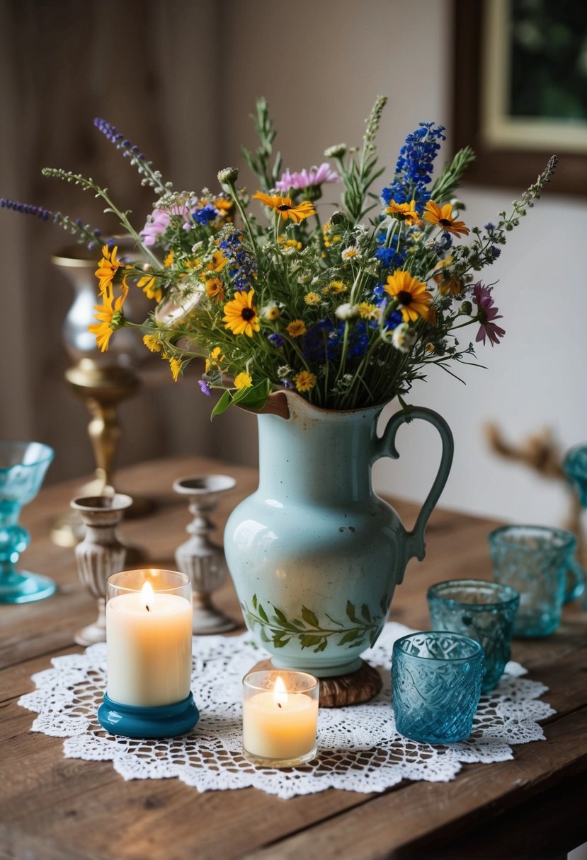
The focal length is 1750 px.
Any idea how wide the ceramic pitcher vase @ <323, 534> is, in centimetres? Best guess: 20.7 centimetres.
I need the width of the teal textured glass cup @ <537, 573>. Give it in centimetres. Best guess: 7.9 centimetres.
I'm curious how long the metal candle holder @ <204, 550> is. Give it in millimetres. around 142 millimetres
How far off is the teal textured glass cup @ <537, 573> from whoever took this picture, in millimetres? About 1624 millimetres.
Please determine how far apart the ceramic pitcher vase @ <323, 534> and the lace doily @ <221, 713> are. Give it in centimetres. Estimated: 17.2 centimetres.
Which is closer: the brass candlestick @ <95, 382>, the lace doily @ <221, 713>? The lace doily is the nearer one.
